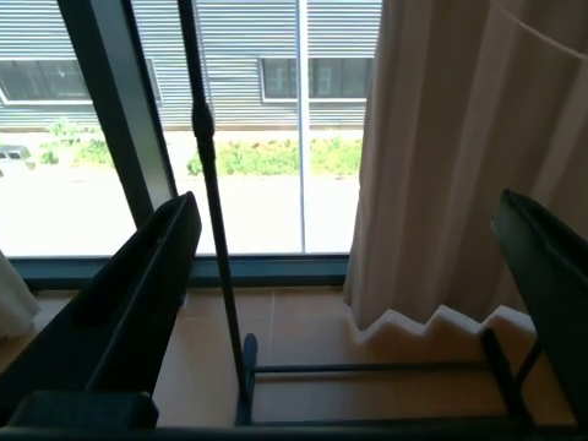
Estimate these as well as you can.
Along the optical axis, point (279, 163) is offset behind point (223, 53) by 0.8 feet.
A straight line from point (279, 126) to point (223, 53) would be 0.9 feet long.
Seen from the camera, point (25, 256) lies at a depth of 5.3 feet.
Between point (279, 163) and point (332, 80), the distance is 1.1 feet.
